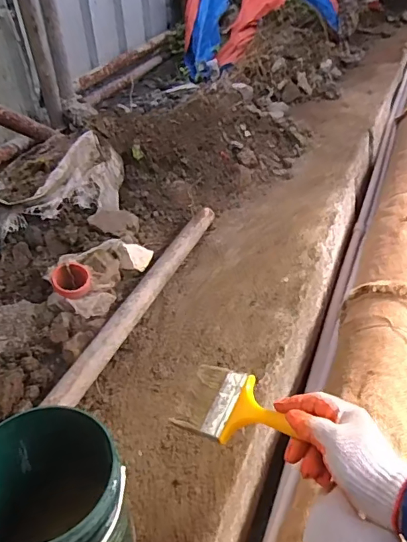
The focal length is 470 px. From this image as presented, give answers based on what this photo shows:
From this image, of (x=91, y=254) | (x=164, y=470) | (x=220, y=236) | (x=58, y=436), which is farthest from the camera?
(x=220, y=236)

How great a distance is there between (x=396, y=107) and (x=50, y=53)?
1.407 meters

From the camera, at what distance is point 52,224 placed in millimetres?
1154

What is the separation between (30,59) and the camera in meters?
1.475

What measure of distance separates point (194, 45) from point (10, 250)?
1.366 meters

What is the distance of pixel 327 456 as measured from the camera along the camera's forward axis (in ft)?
1.526

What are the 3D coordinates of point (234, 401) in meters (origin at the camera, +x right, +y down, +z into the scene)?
(0.040, 0.168, 0.595)

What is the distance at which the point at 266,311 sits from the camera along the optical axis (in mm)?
989

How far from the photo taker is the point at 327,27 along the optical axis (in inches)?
85.74

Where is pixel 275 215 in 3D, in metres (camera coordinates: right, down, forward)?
(0.194, -0.149, 1.294)

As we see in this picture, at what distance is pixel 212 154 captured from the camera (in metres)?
1.417

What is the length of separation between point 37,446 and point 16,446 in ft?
0.118

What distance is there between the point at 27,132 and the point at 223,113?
59.4cm

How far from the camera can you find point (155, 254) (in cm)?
112.8

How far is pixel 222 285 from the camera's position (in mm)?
1073

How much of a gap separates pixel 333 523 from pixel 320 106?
170.7 cm

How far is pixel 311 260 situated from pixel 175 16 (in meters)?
1.581

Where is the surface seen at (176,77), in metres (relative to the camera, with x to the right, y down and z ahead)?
(-0.122, -0.860, 2.178)

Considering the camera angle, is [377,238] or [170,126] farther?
[170,126]

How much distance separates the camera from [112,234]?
3.735ft

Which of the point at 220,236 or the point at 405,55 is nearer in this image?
the point at 220,236

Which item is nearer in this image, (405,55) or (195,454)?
(195,454)

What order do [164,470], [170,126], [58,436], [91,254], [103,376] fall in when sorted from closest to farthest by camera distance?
[58,436], [164,470], [103,376], [91,254], [170,126]
